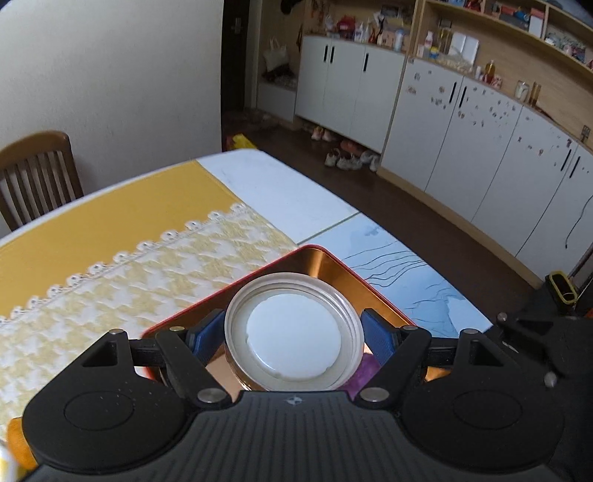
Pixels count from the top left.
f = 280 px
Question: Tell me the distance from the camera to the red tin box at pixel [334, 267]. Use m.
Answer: approximately 0.250 m

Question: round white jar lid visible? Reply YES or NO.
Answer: YES

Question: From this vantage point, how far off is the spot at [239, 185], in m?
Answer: approximately 0.426 m

